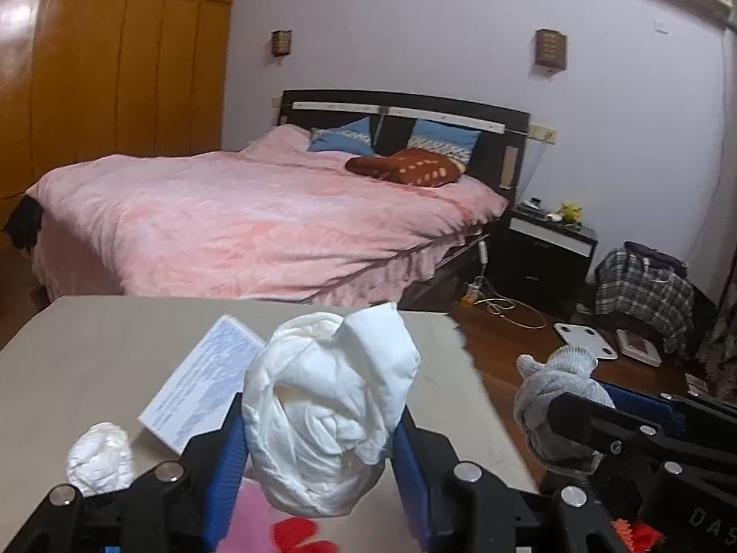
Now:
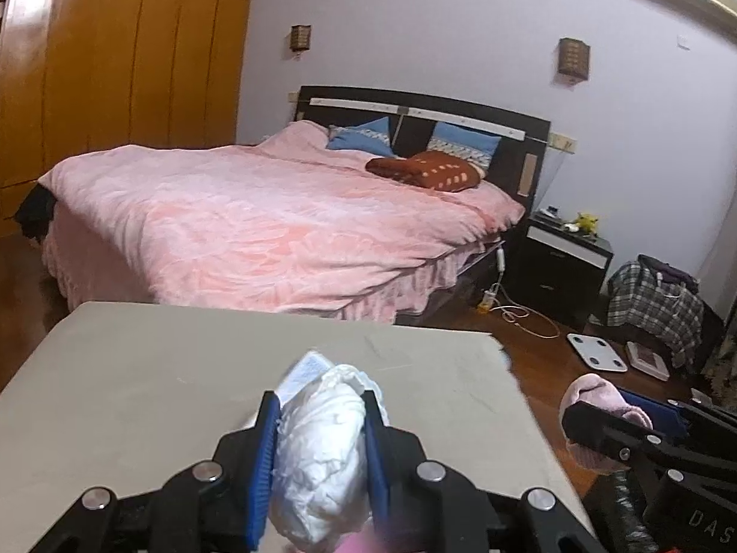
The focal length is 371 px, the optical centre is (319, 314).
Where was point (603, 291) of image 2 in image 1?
[590, 280]
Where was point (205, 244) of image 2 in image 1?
[172, 241]
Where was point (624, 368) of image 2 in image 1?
[614, 355]
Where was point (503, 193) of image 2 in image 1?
[485, 186]
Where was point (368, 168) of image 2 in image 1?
[347, 167]
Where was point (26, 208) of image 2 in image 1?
[15, 220]
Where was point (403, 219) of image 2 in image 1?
[374, 212]
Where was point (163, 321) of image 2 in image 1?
[125, 310]
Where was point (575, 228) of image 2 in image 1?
[558, 217]
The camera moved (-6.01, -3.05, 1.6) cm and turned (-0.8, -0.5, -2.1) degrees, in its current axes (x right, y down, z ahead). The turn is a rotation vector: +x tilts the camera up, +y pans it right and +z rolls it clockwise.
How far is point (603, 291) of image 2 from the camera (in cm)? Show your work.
Same point in image 1: (590, 280)
Lens distortion: too large to triangulate
Depth ≈ 167.3 cm
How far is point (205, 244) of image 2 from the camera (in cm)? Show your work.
Same point in image 1: (172, 241)
Lens distortion: too large to triangulate
Depth ≈ 61.7 cm
